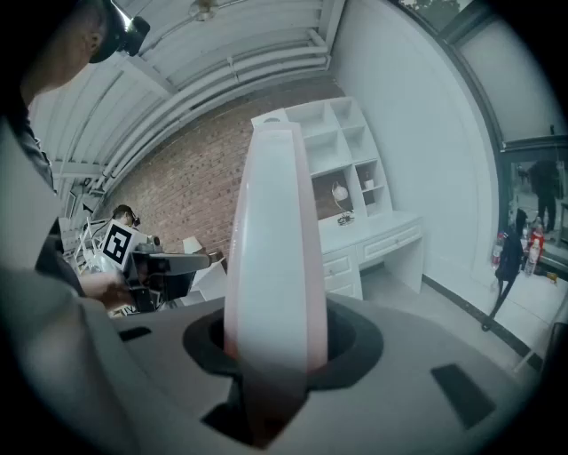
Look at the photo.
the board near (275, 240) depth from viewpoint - 7.4 cm
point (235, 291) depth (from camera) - 6.2 cm
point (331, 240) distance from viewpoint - 92.8 cm
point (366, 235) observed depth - 79.2 cm
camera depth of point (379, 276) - 130.6 cm
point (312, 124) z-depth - 116.5 cm
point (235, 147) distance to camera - 129.4 cm
